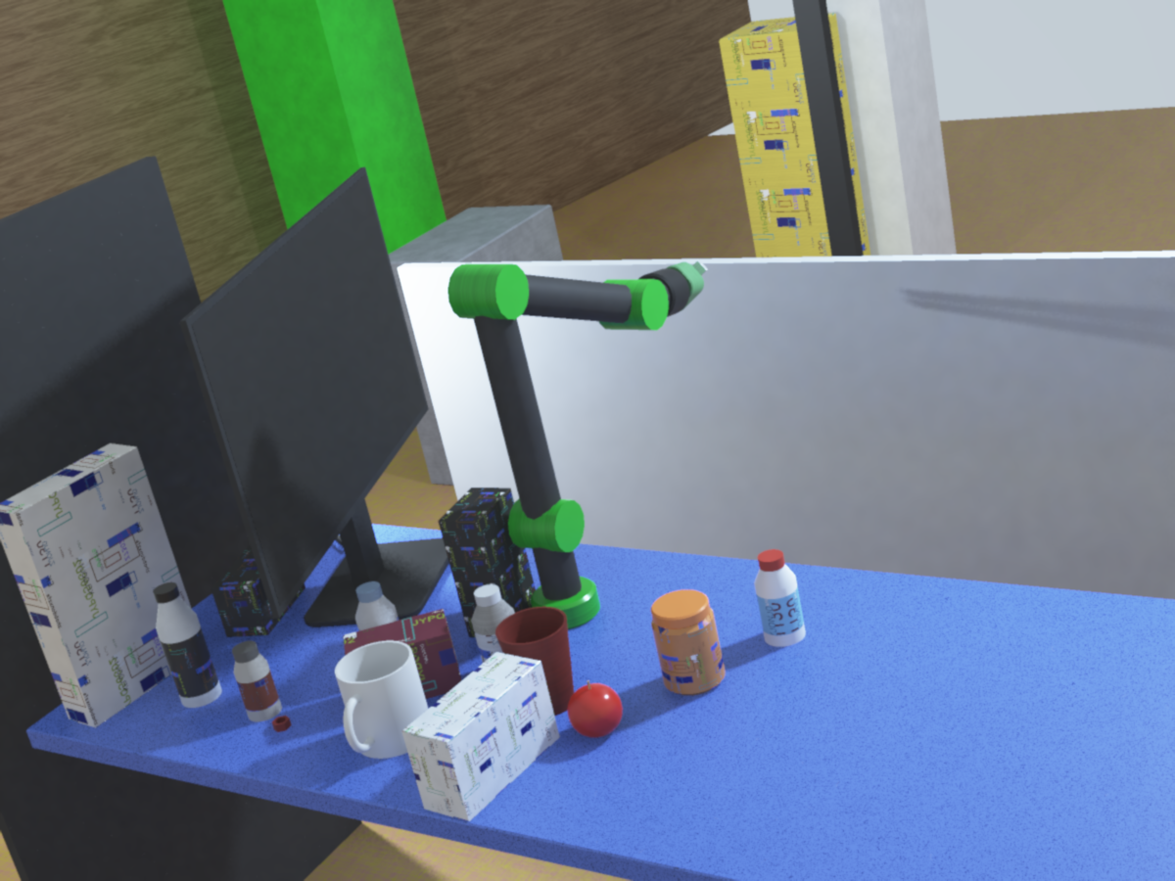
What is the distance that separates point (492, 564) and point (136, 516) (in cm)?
46.5

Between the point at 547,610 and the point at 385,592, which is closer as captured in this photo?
the point at 547,610

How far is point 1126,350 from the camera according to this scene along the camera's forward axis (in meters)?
2.148

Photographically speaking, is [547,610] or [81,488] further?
[81,488]

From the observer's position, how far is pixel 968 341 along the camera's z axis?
2.259m

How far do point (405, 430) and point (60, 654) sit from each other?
0.602m

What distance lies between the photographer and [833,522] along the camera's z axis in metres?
2.506

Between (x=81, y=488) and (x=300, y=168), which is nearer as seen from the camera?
(x=81, y=488)

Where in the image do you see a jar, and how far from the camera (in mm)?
(686,642), 1864 mm

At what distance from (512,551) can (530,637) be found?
0.629ft

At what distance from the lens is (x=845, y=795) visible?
1.672 m

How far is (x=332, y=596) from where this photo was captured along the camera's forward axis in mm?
2296

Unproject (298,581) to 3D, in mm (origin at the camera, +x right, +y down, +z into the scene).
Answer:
(-355, 174, 2057)

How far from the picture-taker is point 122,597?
2130 mm

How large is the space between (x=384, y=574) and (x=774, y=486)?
612 mm

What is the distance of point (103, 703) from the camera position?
2.120 m

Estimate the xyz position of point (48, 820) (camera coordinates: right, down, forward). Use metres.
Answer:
(-0.747, 0.527, 2.324)

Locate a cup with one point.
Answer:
[542, 646]

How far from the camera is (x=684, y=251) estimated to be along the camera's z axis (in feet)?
18.206
